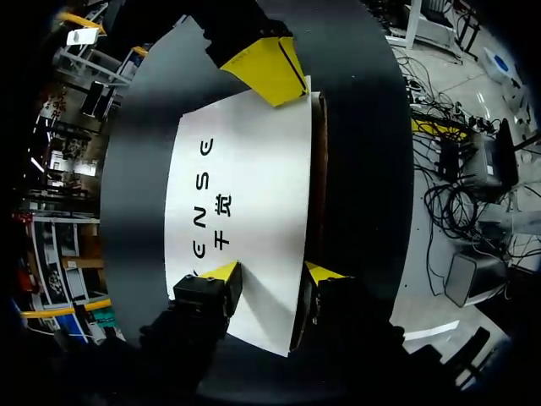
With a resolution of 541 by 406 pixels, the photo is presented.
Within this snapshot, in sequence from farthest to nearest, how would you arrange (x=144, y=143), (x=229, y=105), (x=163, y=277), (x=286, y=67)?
1. (x=144, y=143)
2. (x=163, y=277)
3. (x=229, y=105)
4. (x=286, y=67)

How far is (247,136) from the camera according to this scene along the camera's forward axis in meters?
0.105

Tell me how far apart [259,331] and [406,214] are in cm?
14.1

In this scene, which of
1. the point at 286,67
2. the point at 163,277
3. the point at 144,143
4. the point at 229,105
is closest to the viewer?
the point at 286,67

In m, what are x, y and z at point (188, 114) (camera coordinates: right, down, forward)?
(-0.082, -0.083, 0.147)

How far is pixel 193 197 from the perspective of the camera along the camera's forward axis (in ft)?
0.417

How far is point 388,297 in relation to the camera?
11.3 centimetres

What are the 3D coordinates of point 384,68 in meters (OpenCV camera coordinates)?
(0.117, -0.136, 0.122)

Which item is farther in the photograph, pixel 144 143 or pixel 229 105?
pixel 144 143

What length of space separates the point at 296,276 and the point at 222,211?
60 mm

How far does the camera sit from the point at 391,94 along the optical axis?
121 millimetres

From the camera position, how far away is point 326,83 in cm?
14.3

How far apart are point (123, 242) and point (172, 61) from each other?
397mm

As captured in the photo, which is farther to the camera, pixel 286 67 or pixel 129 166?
pixel 129 166

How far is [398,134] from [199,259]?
0.194 m

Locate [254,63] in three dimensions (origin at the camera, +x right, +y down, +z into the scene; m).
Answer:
(-0.008, -0.060, 0.062)

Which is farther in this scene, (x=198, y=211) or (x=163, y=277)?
(x=163, y=277)

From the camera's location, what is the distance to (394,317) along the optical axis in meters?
0.631

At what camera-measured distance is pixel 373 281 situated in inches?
4.74

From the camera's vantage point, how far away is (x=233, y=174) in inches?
4.23

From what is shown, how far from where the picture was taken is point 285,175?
91 mm

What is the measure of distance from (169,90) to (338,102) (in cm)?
28.1

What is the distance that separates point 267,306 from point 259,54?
131 mm
